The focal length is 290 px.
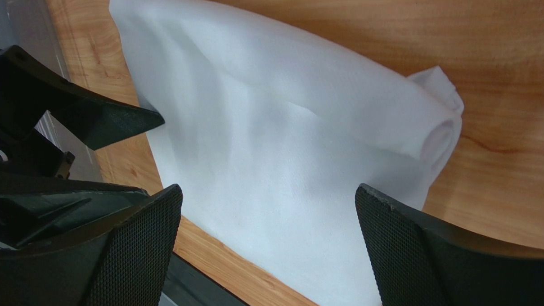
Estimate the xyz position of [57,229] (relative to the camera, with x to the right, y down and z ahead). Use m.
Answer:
(-0.140, 0.050, 0.188)

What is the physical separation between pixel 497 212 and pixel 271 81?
0.448ft

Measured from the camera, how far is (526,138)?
0.132m

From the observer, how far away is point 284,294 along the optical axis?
29.5 centimetres

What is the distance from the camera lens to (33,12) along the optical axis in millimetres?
437

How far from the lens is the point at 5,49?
21.8cm

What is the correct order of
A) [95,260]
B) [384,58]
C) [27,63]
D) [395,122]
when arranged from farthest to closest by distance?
1. [27,63]
2. [384,58]
3. [395,122]
4. [95,260]

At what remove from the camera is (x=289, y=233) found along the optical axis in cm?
20.1

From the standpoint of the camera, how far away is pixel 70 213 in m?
0.185

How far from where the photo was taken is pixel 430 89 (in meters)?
0.140

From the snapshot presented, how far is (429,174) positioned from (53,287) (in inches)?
5.47

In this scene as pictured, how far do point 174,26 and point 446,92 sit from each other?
166mm

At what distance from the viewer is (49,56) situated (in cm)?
45.2

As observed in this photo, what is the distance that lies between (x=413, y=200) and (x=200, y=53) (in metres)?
0.161

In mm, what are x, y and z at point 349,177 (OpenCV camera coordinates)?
(42, 14, 158)

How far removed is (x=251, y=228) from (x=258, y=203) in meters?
0.028

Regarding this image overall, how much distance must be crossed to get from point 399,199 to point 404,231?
0.170ft

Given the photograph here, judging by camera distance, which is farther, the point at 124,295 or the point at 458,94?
the point at 458,94

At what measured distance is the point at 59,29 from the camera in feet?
1.368

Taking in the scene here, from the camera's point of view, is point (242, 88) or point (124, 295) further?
point (242, 88)

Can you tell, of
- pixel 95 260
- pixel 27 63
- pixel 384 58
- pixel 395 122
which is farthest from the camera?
pixel 27 63

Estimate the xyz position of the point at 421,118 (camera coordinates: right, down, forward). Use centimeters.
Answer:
(6.1, -1.4, 11.8)
